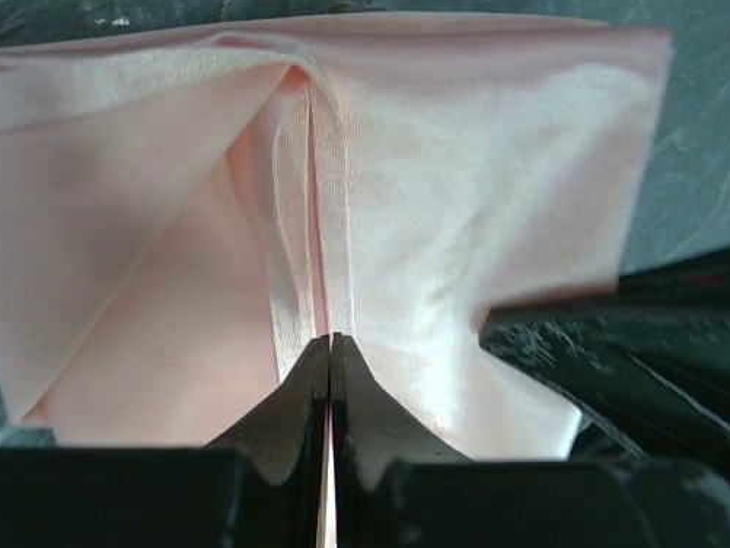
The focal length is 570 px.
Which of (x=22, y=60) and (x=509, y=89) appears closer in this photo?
(x=22, y=60)

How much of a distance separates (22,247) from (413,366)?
0.372 feet

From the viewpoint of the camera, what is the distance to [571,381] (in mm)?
161

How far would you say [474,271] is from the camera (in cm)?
16.8

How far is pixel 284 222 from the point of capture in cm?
14.5

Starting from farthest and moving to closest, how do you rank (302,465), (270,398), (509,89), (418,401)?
(418,401)
(509,89)
(270,398)
(302,465)

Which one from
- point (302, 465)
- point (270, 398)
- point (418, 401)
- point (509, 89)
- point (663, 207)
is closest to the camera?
point (302, 465)

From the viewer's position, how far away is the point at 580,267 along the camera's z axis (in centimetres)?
15.9

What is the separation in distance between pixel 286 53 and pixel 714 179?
0.27m

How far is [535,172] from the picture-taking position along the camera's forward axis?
158 mm

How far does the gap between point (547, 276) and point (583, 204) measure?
2.2 cm

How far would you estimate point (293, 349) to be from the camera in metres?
0.16

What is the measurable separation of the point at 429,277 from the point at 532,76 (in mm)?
61

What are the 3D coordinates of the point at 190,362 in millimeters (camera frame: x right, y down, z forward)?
(-47, 24, 152)

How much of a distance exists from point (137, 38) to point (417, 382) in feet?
0.41

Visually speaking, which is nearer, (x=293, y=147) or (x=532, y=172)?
(x=293, y=147)

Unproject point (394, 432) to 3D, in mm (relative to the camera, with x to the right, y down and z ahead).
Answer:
(4, 24, 87)

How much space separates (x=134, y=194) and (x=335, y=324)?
0.220ft

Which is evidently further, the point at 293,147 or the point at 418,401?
the point at 418,401

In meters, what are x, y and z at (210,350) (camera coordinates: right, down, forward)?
(-0.042, 0.021, 0.154)

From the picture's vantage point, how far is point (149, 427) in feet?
0.50

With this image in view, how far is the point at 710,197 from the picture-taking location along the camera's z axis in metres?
0.31

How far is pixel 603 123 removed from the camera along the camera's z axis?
159 mm
